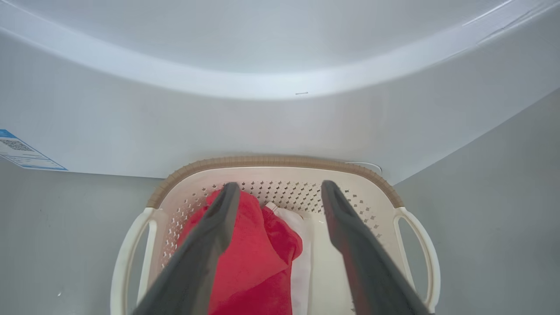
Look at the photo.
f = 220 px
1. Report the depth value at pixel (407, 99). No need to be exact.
Approximately 175 mm
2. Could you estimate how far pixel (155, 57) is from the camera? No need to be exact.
Approximately 156 mm
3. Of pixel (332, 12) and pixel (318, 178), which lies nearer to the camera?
Pixel (332, 12)
